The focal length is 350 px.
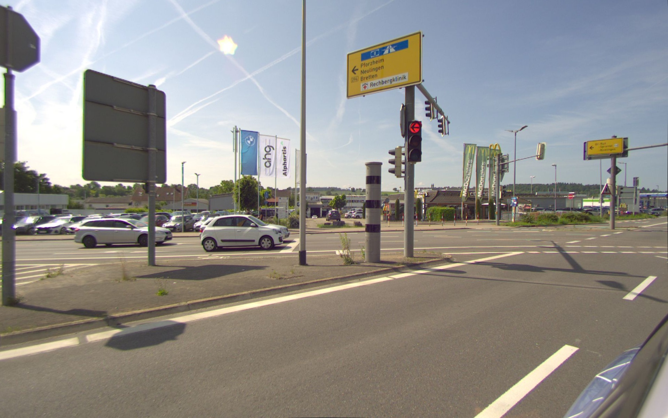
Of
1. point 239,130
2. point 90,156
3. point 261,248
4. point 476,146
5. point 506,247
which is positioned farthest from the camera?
point 476,146

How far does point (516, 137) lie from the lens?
31.9m

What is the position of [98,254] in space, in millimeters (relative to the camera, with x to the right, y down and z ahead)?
(-9904, 2055, 14841)

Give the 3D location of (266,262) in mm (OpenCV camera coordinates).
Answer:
(-1777, 1567, 9737)

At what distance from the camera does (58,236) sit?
1026 inches

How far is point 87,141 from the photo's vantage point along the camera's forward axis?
903cm

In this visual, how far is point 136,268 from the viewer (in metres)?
9.67

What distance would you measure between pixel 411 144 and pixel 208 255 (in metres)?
8.73

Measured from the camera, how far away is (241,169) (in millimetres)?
28063

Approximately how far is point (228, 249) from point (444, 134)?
40.0ft

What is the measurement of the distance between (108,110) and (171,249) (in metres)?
8.38

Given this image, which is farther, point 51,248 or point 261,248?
point 51,248

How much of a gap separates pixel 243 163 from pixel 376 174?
69.2ft

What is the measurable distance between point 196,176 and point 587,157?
4044 centimetres

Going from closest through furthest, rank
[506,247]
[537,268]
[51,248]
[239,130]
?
[537,268], [506,247], [51,248], [239,130]

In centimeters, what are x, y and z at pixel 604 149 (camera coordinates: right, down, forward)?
(1904, -366, 2395)

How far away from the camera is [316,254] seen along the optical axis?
11.9 metres

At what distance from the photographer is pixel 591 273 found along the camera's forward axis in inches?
304

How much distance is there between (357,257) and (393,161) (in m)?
3.00

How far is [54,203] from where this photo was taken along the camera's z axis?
234 feet

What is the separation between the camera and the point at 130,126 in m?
9.95

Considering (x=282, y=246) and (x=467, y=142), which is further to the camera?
(x=467, y=142)

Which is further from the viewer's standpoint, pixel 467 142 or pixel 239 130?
pixel 467 142
